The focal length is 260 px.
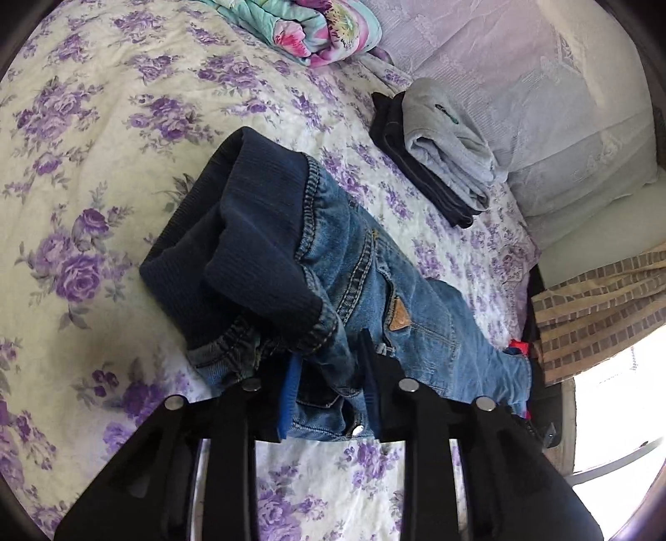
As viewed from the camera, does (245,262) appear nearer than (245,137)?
Yes

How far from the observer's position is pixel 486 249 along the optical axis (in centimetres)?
67.4

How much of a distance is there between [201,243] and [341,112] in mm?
306

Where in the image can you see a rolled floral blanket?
(308, 29)

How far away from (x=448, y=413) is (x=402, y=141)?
0.369 meters

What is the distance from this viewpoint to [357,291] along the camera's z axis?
0.457 feet

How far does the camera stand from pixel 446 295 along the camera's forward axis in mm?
258

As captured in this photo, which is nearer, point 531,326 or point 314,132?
point 314,132

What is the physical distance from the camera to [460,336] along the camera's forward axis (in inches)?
8.85

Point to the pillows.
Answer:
(561, 124)

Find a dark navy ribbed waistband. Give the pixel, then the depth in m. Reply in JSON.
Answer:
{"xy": [233, 232], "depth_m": 0.083}

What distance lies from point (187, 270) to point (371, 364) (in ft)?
0.260

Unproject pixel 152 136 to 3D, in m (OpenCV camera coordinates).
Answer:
(-0.102, -0.079, 0.105)

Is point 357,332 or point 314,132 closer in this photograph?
point 357,332

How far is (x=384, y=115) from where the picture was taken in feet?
1.210

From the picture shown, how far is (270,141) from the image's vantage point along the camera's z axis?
12.2cm

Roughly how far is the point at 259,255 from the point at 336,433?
0.350ft

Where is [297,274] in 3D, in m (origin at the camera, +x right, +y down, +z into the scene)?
(-0.011, 0.000, 0.091)

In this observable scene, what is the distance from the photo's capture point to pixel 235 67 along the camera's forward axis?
0.166 metres

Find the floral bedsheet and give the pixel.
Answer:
(83, 166)

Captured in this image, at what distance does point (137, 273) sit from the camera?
0.085 metres
